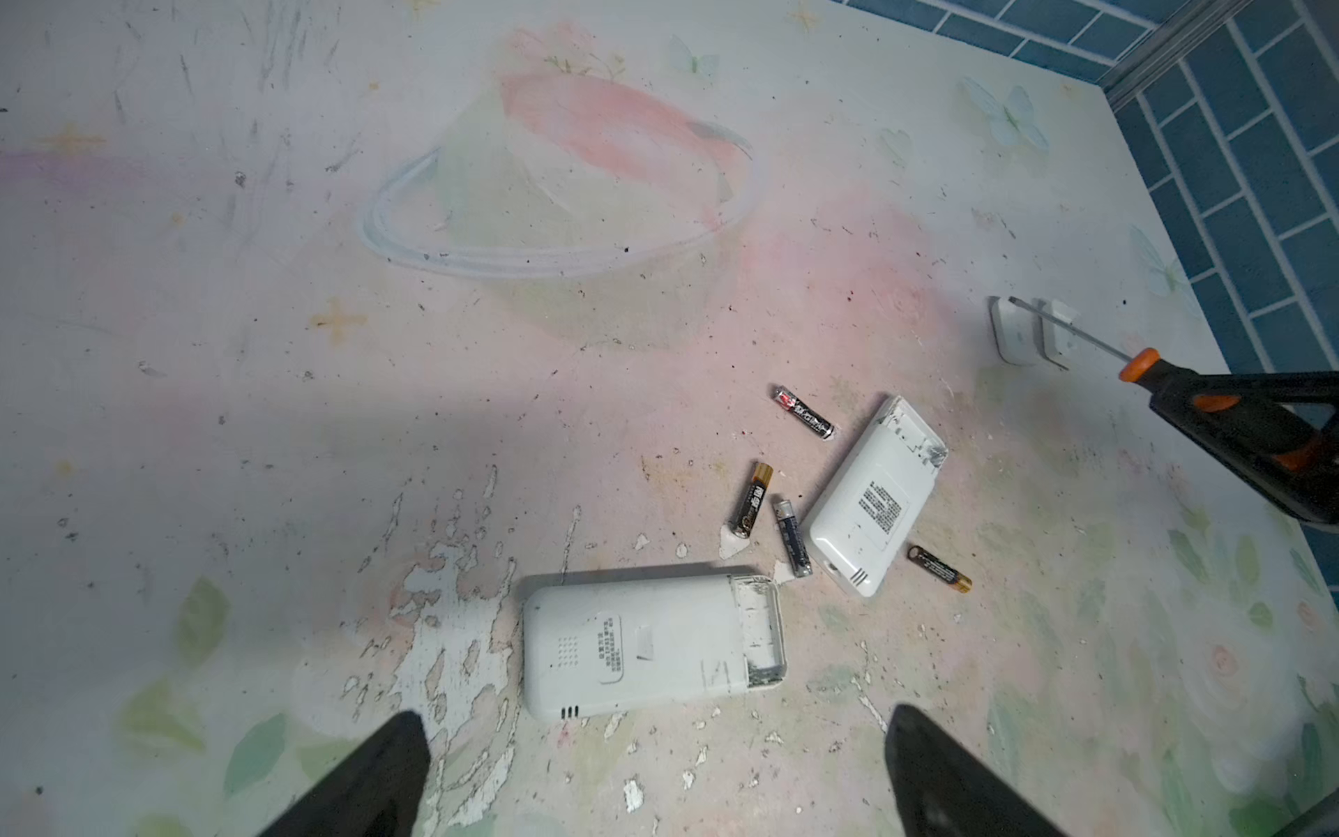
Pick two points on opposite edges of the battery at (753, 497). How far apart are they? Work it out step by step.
Physical span ≈ 4.3 cm
Edge pixels: (738, 535), (766, 465)
Span in the image = √((766 − 738)² + (535 − 465)²) = 75 px
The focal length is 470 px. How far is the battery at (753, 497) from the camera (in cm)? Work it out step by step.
Distance from the camera = focal length × physical span / span in the image = 470 × 4.3 / 75 = 26.9 cm
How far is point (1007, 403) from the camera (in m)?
0.374
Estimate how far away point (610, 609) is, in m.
0.223
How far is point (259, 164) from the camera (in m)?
0.243
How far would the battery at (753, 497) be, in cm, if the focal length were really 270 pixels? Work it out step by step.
Distance from the camera = focal length × physical span / span in the image = 270 × 4.3 / 75 = 15.5 cm
